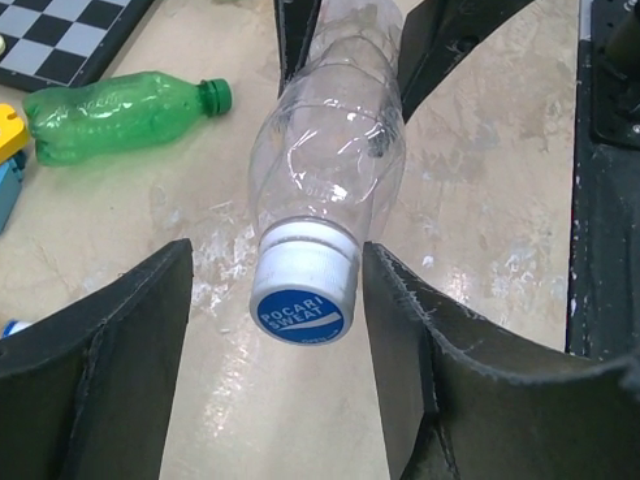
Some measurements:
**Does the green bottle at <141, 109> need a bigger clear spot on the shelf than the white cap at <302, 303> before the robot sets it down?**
Yes

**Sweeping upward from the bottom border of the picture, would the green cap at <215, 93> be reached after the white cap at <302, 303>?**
Yes

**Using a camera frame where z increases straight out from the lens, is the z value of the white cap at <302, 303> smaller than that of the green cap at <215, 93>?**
Yes

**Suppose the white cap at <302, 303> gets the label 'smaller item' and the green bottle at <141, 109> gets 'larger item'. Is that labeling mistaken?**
No

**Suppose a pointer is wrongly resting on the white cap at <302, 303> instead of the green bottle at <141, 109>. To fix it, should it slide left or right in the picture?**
Left

